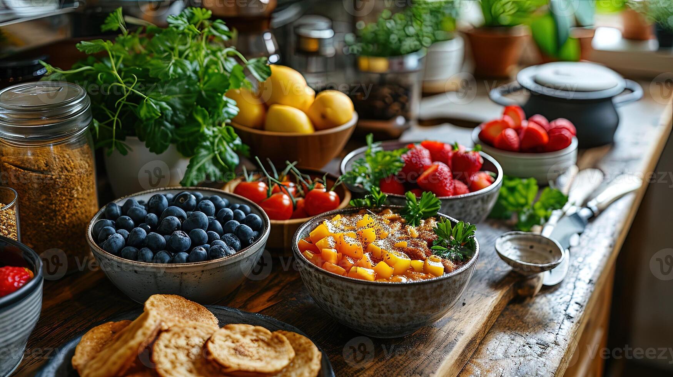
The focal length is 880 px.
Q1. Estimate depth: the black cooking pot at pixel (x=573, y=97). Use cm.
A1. The depth is 128.8 centimetres.

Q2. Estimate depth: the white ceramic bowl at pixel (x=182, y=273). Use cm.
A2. The depth is 83.1 centimetres.

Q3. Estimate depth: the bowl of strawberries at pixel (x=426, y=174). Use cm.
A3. The depth is 100.2 centimetres.

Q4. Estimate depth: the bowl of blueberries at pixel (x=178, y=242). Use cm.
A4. The depth is 84.5 centimetres.

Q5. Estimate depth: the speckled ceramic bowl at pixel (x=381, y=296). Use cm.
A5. The depth is 79.8 centimetres.

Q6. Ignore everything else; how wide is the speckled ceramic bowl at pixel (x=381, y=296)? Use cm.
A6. Around 14.2 centimetres across.

